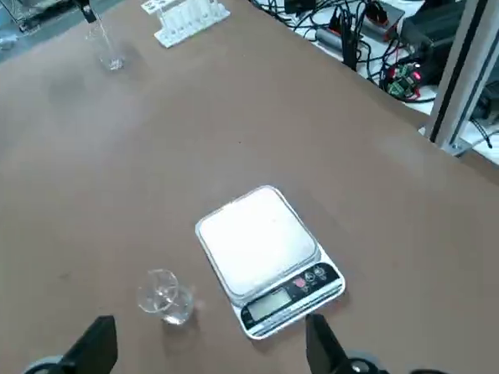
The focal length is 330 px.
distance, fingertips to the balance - 292 millimetres.
